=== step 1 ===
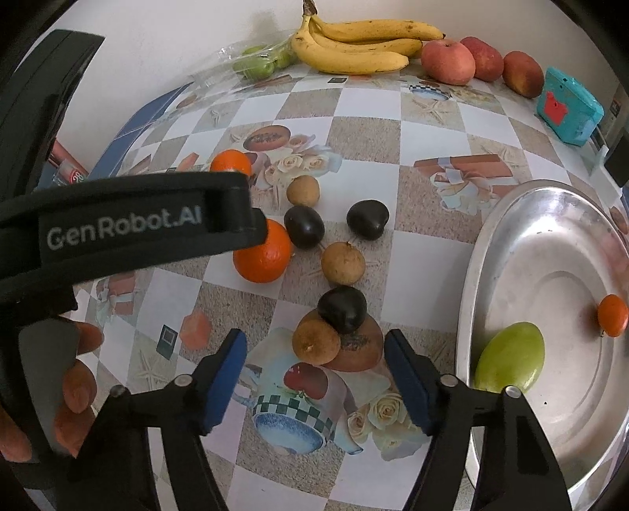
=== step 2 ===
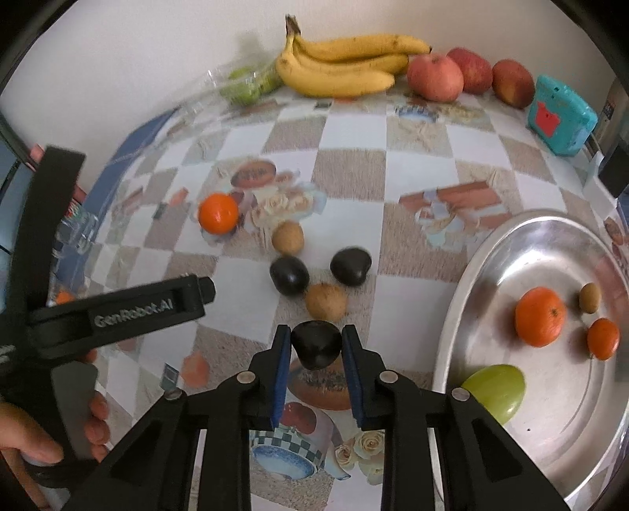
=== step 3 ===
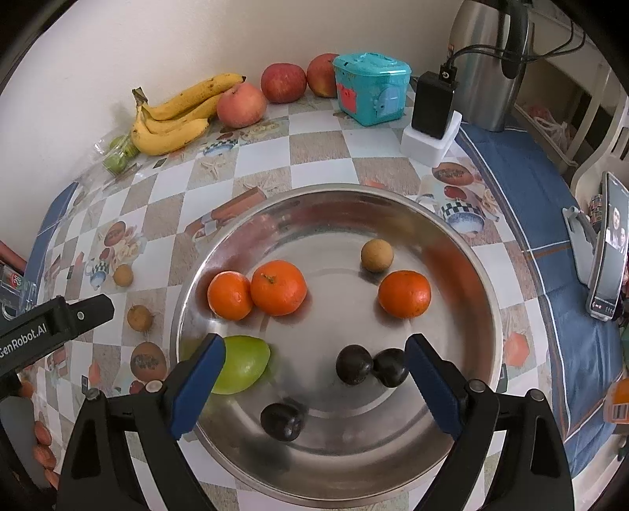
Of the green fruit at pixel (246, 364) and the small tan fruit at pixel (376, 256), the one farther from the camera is the small tan fruit.
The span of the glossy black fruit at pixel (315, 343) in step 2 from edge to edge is 2.5 centimetres.
